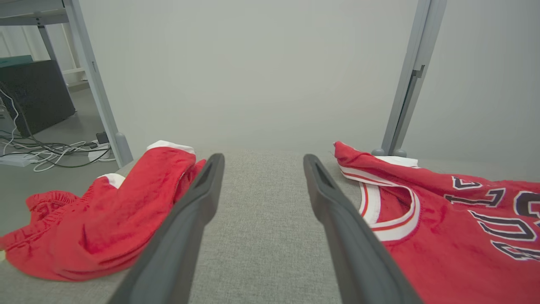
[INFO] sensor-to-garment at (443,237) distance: 21 centimeters
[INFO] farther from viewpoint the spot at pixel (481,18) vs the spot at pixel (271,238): The spot at pixel (481,18)
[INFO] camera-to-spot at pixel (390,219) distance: 24 centimeters
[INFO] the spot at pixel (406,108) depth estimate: 61 centimeters
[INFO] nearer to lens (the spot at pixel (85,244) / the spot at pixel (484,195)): The spot at pixel (85,244)
